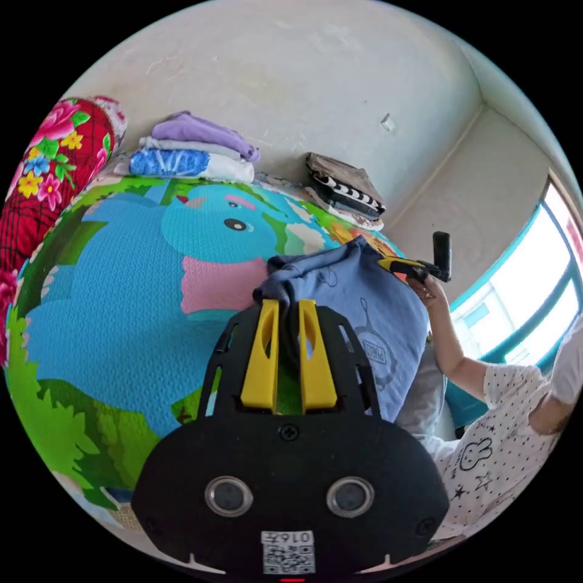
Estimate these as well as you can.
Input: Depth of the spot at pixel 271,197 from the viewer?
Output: 554 millimeters, roughly.
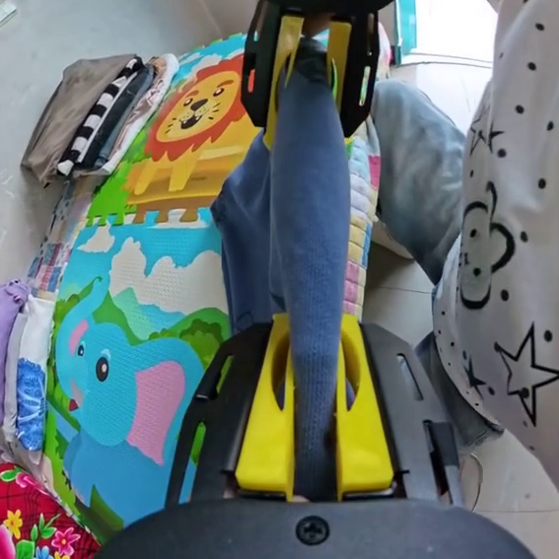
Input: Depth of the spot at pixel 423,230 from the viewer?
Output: 520 millimeters, roughly.
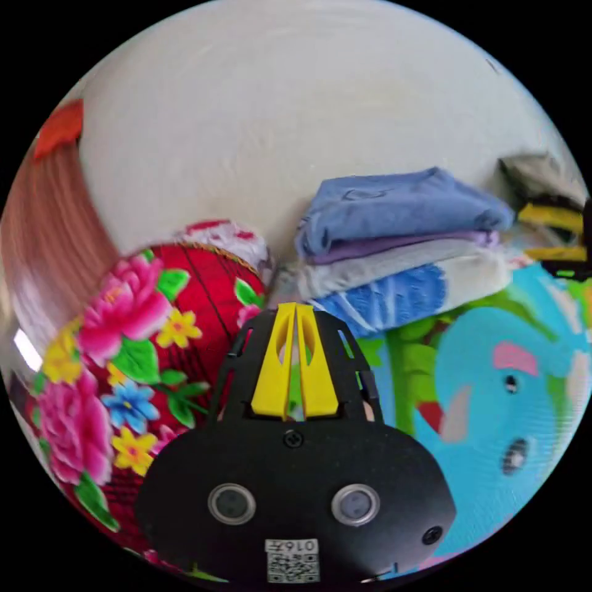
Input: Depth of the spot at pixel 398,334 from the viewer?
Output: 294 millimeters, roughly.
